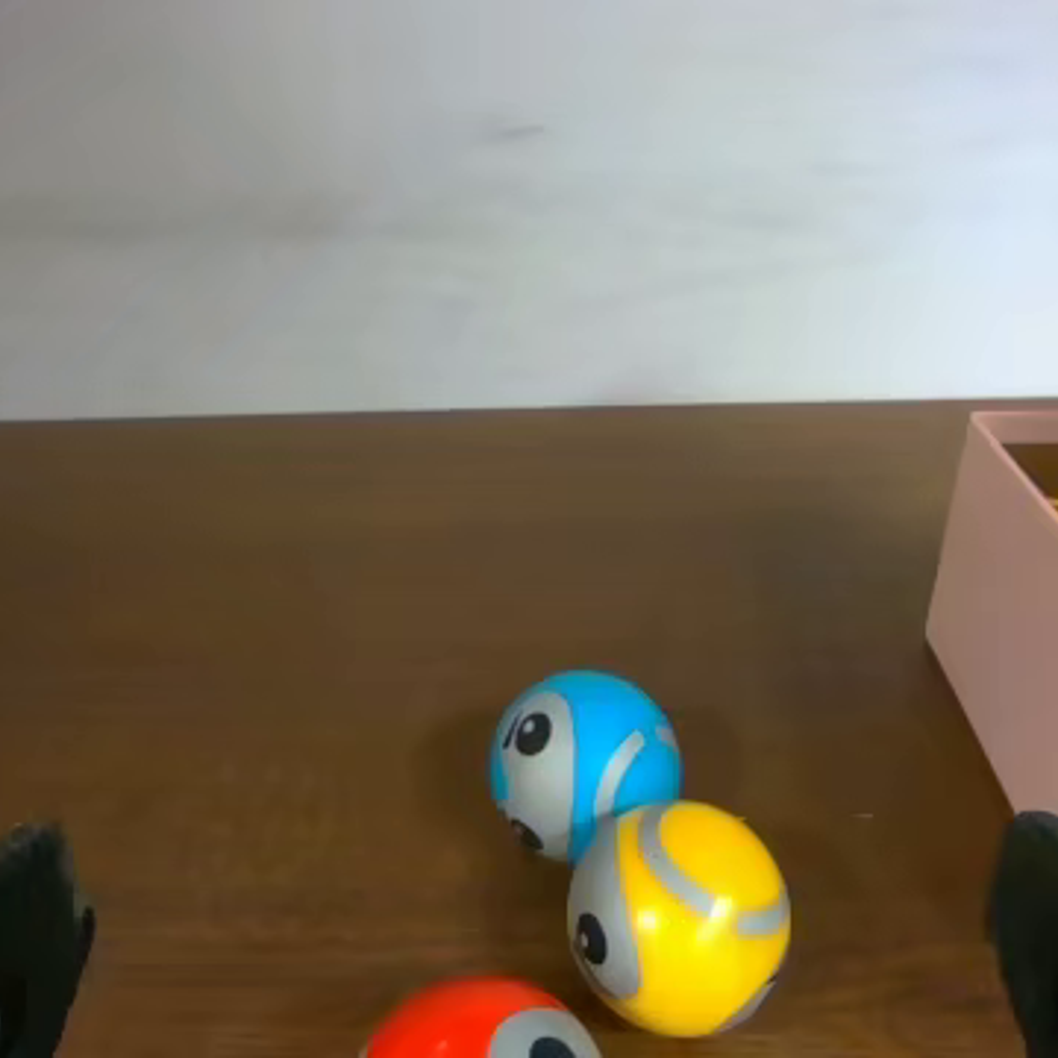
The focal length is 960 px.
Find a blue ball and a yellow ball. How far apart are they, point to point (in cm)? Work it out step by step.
Blue ball: pixel (586, 753), depth ≈ 27.7 cm
Yellow ball: pixel (677, 886), depth ≈ 23.3 cm
Difference across the image ≈ 3.0 cm
Depth difference = 27.7 − 23.3 = 4.4 cm
Distance = √(difference across the image² + depth difference²) = √(3.0² + 4.4²) = 5.3 cm
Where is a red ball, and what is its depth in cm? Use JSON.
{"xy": [480, 1015], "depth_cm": 20.4}
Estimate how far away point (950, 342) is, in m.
0.607
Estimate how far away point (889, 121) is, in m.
0.544
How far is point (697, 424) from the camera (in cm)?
59.9
